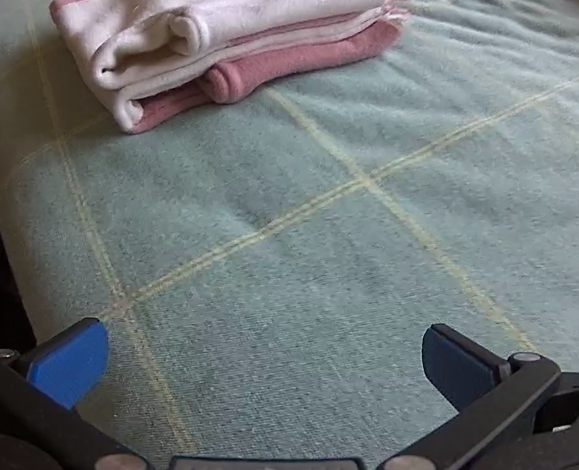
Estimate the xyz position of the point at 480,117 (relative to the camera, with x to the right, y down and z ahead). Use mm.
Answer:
(128, -77, 301)

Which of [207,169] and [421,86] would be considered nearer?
[207,169]

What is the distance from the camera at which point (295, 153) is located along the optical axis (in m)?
0.285

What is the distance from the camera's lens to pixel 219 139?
29.8cm

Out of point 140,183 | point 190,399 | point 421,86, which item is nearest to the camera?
point 190,399

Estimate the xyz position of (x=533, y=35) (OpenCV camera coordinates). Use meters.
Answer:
(0.225, -0.178, 0.378)

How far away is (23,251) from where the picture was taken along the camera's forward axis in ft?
0.878

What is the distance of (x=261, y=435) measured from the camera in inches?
7.31

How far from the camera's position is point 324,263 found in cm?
23.7

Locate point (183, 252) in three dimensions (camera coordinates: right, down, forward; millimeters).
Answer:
(-53, 9, 244)

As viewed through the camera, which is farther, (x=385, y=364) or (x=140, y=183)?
(x=140, y=183)

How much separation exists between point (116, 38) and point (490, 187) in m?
0.247

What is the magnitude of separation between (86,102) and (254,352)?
0.242 metres

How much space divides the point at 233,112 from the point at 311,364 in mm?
181

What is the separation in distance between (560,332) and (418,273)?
7.6 centimetres

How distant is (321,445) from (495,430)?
126 mm

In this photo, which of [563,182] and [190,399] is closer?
[190,399]

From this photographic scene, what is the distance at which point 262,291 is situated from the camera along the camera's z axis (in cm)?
22.8

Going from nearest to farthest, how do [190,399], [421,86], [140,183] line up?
1. [190,399]
2. [140,183]
3. [421,86]

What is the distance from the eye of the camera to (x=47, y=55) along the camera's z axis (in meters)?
0.397

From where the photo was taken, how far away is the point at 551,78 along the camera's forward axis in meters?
0.332

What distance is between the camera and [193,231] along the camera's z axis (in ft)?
0.832

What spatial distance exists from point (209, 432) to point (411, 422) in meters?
0.082
